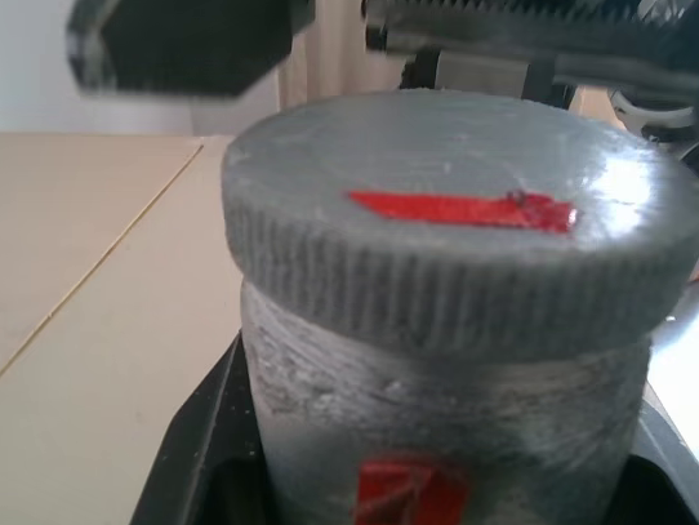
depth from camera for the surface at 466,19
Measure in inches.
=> Approximately 4 inches.
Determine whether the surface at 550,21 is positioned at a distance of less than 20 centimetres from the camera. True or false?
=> true
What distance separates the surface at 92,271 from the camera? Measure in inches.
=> It's about 16 inches away.
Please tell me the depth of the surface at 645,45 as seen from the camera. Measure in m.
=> The surface at 645,45 sits about 0.09 metres away.
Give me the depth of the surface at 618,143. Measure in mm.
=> Estimated at 69 millimetres.
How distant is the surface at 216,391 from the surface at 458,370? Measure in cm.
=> That's roughly 3 centimetres.
